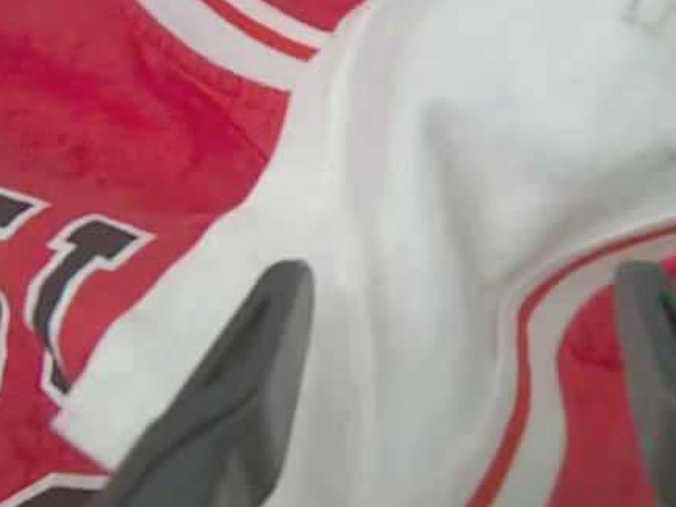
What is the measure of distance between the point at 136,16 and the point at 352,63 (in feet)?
0.20

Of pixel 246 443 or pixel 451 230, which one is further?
pixel 451 230

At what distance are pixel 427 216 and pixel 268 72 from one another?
6.4 cm

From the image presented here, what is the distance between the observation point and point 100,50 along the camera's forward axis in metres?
0.18

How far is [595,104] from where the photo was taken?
0.372 feet

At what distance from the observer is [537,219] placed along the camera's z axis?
4.59 inches

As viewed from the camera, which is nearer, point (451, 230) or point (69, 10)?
point (451, 230)

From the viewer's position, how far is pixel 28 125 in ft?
0.58

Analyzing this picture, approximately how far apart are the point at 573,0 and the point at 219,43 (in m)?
0.08

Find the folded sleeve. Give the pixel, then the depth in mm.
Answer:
(554,91), 115 mm

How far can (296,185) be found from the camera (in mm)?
131

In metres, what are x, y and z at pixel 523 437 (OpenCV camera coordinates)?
(0.029, 0.028, 0.116)

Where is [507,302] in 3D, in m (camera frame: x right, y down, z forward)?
(0.027, 0.008, 0.119)

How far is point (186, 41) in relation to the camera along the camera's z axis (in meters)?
0.17

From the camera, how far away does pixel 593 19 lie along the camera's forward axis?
4.55 inches

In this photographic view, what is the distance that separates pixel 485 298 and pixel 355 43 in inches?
2.08

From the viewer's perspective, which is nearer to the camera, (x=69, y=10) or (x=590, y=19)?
(x=590, y=19)

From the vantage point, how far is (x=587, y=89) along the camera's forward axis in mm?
114
